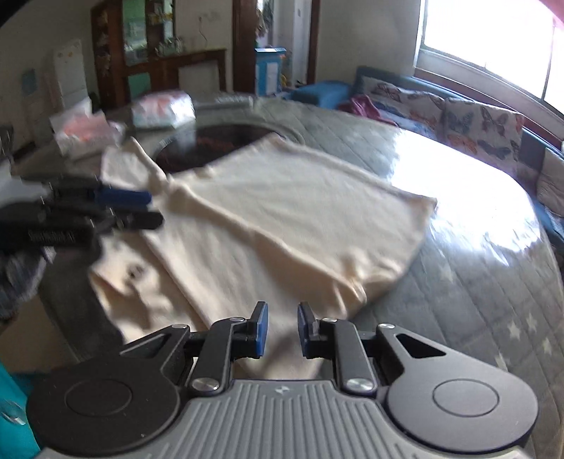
Point [355, 287] sits 19.3 centimetres from the camera.
The camera sees point [406, 138] at a depth of 49.1 centimetres.
Looking through the camera, point [209, 27] is about 183.0 centimetres away.
The folded sleeve at pixel [247, 226] lies at roughly 24.4 centimetres from the camera.
The folded sleeve at pixel [247, 226] lies at a distance from point [406, 138] of about 44.5 centimetres.
Comparing point [405, 50] and point [384, 166], the more distant object is point [405, 50].
